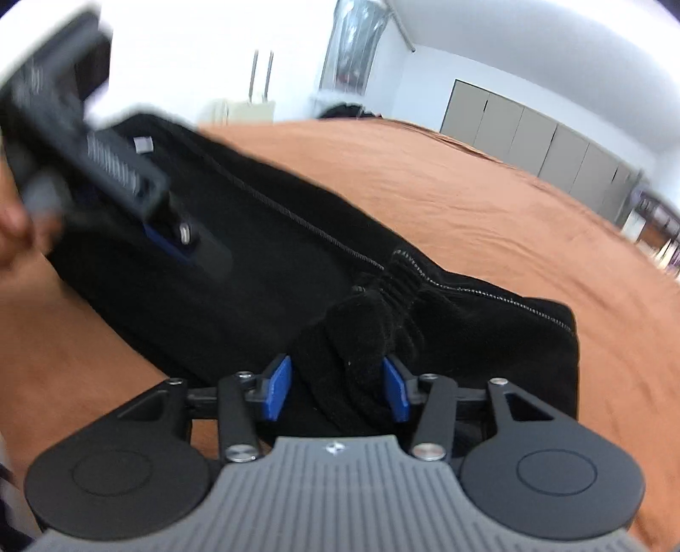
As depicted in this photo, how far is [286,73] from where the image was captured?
78.01 inches

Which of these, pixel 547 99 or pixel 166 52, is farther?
pixel 547 99

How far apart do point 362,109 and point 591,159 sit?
254.6 cm

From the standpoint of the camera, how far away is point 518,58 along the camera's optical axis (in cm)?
226.0

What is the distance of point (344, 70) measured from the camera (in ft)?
8.132

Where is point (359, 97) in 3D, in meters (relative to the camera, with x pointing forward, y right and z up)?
(2.897, 0.146, 1.968)

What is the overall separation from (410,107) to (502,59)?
4.361ft

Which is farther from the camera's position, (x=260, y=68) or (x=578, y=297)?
(x=260, y=68)

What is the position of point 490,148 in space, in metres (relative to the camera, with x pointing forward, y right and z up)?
(3.148, 1.659, 1.580)

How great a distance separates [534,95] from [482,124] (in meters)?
0.754

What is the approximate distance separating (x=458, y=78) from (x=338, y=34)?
1.636 meters

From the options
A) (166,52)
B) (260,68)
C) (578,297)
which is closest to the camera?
(578,297)

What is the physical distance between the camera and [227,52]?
148.5cm

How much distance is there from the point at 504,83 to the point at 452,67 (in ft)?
2.099

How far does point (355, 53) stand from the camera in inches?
96.02

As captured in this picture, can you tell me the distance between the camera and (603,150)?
7.793 ft

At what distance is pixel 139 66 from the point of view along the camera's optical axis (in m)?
1.098

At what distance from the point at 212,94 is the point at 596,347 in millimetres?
2153

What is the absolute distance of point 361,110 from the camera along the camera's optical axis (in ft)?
8.541

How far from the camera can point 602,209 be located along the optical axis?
103.73 inches

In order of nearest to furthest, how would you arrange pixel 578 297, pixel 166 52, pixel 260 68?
pixel 578 297 → pixel 166 52 → pixel 260 68

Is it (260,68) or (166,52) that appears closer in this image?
(166,52)

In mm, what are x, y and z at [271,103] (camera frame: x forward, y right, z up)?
(1771, -474, 1177)
